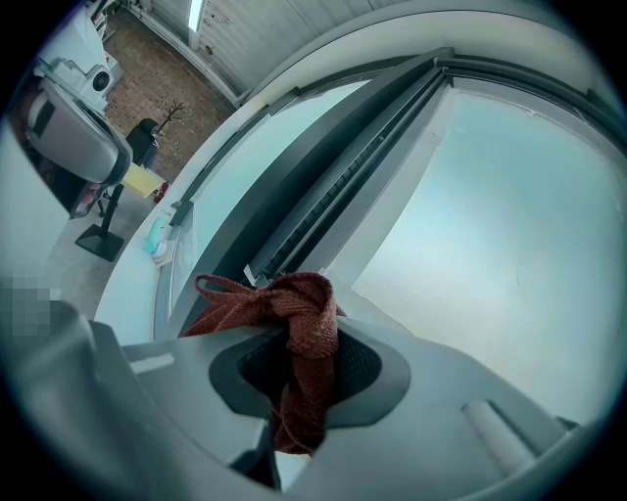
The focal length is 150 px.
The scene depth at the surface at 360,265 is 196 mm.
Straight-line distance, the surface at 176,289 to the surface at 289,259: 1032 mm.
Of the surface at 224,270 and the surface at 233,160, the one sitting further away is the surface at 233,160.
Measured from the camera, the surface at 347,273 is 201 mm away.
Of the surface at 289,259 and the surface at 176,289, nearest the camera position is the surface at 289,259.
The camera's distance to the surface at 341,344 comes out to 72 mm.
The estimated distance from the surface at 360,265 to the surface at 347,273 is 21 mm.
